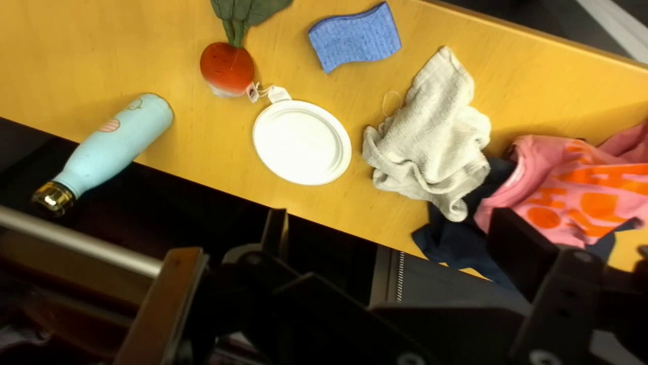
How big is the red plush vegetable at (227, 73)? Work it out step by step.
True size ≈ 7.3 cm
Edge pixels: (227, 43), (227, 96)
Size in pixels = 96 - 43 = 53 px
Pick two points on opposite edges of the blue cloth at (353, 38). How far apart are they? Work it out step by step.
True size ≈ 10.8 cm
Edge pixels: (315, 50), (395, 27)
Size in pixels = √((395 - 315)² + (50 - 27)²) = 83 px
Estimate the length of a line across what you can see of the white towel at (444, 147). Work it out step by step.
True size ≈ 15.2 cm
Edge pixels: (402, 108), (482, 182)
Size in pixels = √((482 - 402)² + (182 - 108)²) = 109 px
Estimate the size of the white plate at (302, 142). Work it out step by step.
True size ≈ 17.3 cm
Edge pixels: (253, 126), (349, 158)
Size in pixels = √((349 - 253)² + (158 - 126)²) = 101 px
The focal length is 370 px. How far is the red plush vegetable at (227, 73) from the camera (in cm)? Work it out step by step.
Depth = focal length × true size / size in pixels = 370 × 7.3 / 53 = 51.0 cm
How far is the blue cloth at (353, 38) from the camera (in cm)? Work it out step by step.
Depth = focal length × true size / size in pixels = 370 × 10.8 / 83 = 48.1 cm
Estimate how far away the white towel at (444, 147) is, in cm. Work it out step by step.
Depth = focal length × true size / size in pixels = 370 × 15.2 / 109 = 51.6 cm
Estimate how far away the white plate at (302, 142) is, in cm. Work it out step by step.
Depth = focal length × true size / size in pixels = 370 × 17.3 / 101 = 63.4 cm
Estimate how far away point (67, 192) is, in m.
0.486
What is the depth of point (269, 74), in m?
0.571
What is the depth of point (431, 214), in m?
0.650
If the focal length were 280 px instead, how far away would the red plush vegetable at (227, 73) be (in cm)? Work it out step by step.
Depth = focal length × true size / size in pixels = 280 × 7.3 / 53 = 38.6 cm
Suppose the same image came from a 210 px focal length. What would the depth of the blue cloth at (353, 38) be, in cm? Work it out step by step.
Depth = focal length × true size / size in pixels = 210 × 10.8 / 83 = 27.3 cm
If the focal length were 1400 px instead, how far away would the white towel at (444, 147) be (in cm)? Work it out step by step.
Depth = focal length × true size / size in pixels = 1400 × 15.2 / 109 = 195.2 cm
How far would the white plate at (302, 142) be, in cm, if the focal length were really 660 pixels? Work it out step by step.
Depth = focal length × true size / size in pixels = 660 × 17.3 / 101 = 113.0 cm
